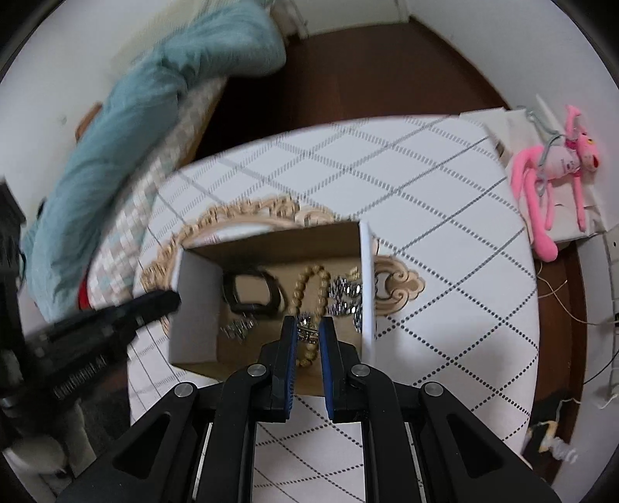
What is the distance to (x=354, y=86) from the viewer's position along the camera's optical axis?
90.2 centimetres

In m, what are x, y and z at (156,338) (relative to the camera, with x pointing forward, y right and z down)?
(0.290, -0.225, 0.112)

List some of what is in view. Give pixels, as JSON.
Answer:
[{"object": "silver chain", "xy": [346, 296]}, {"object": "bead bracelet", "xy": [309, 278]}, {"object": "black band", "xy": [251, 294]}]

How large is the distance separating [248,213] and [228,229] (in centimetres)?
3.3

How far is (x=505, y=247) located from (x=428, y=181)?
0.108 metres

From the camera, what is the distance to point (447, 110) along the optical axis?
717mm

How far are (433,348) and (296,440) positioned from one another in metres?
0.161

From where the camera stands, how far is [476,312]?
0.173m

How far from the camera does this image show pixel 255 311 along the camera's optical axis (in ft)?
0.692

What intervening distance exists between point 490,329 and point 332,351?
174mm

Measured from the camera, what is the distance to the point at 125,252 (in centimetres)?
36.7

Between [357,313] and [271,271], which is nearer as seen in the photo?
[357,313]

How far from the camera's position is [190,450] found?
4.5cm

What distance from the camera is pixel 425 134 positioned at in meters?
0.238

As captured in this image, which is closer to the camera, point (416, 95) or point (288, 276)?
point (288, 276)

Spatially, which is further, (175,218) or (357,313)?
(175,218)

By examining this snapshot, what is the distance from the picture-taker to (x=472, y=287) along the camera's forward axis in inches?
7.10

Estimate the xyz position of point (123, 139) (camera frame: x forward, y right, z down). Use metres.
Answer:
(0.335, -0.383, -0.257)
